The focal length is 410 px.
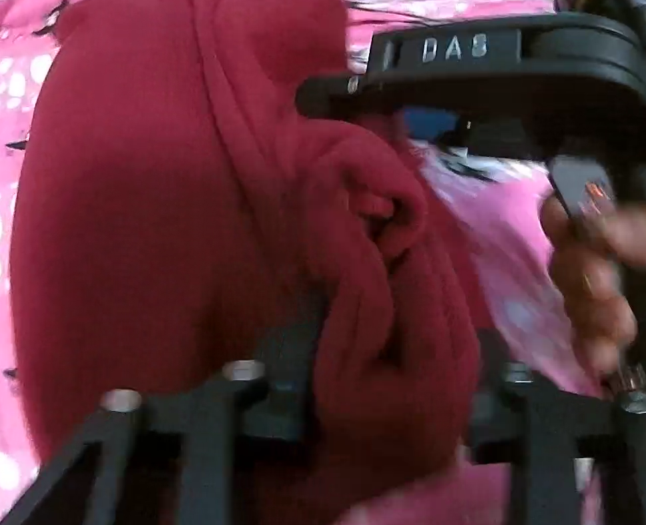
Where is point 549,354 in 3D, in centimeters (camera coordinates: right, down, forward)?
(12.8, 5.8, 20.8)

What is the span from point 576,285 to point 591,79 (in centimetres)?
7.3

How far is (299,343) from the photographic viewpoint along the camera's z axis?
0.319 feet

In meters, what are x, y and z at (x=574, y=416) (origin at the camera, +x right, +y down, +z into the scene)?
(0.047, 0.032, 0.066)

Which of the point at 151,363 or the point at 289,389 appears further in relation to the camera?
the point at 151,363

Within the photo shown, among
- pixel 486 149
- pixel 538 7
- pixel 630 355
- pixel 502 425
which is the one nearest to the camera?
pixel 502 425

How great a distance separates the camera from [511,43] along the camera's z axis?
8.5 cm

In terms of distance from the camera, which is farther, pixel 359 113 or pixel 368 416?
pixel 359 113

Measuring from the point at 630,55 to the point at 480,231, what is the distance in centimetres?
18.0

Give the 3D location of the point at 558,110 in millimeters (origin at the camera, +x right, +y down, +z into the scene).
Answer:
(61, -39, 89)

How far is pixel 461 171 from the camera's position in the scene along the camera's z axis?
271 mm

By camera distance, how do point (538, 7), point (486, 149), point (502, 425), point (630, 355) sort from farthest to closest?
point (538, 7)
point (486, 149)
point (630, 355)
point (502, 425)

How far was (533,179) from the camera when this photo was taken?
28.5cm

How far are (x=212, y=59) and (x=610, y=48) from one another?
5.08 inches

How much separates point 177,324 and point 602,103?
128 millimetres

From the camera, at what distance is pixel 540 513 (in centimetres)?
4.8

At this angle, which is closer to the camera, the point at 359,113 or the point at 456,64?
the point at 456,64

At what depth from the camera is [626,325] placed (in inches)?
4.16

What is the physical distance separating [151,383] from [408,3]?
0.42 metres

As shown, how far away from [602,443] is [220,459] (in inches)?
2.81

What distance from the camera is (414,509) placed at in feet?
0.50

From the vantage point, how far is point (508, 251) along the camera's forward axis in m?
0.24

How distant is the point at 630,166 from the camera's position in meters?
0.09
